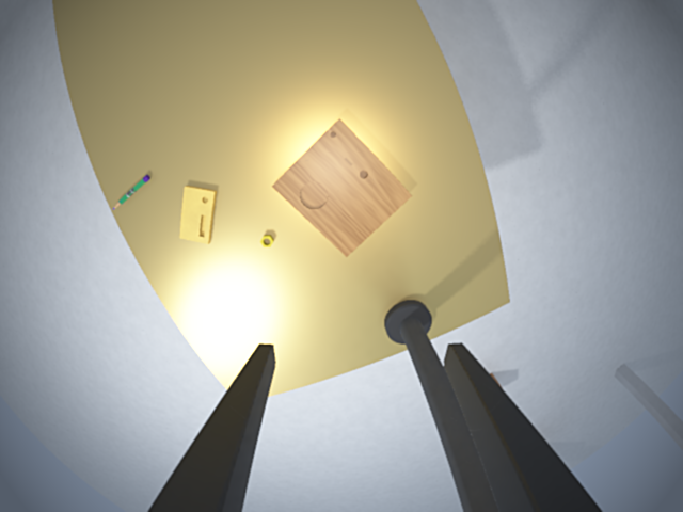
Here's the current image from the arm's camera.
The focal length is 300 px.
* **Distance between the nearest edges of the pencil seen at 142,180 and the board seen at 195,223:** 7 centimetres
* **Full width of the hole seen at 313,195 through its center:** 4 centimetres
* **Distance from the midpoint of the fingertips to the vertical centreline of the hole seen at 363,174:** 6 centimetres
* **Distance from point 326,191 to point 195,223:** 22 centimetres
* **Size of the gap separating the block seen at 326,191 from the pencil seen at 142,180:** 22 centimetres
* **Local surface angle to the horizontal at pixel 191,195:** 0 deg
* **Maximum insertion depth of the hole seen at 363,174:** 1 centimetre
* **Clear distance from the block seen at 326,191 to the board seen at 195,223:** 9 centimetres
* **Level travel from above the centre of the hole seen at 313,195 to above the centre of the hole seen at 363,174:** 8 centimetres
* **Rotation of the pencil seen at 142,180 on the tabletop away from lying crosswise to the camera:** 28 deg
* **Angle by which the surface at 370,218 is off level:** 0 deg
